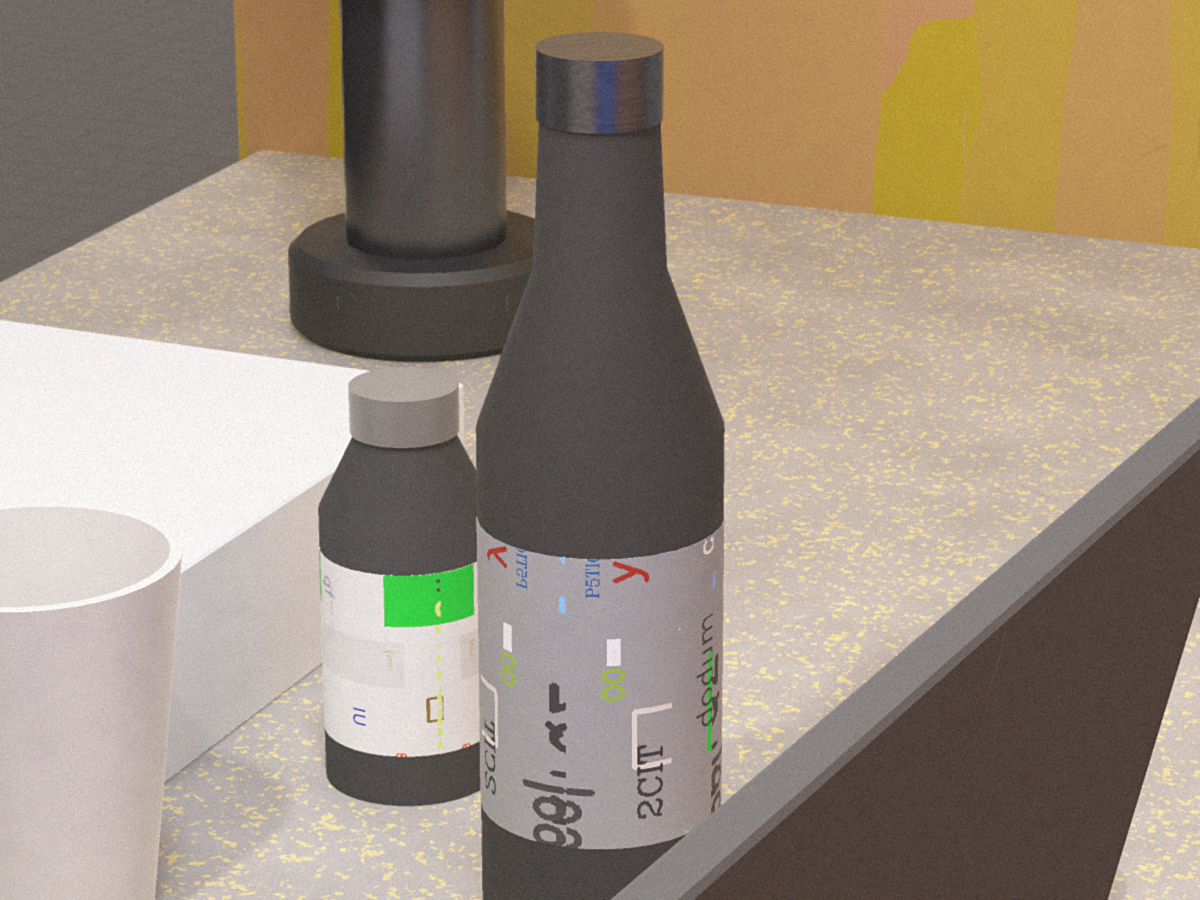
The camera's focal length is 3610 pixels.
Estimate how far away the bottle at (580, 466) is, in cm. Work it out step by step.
True size ≈ 5.9 cm
Endpoints: (476, 466), (723, 466)
Apparent size = 723 - 476 = 247 px
Distance from the camera = focal length × true size / apparent size = 3610 × 5.9 / 247 = 86.2 cm
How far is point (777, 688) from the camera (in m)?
1.07
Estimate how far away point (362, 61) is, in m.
1.35
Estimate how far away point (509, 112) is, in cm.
160.9
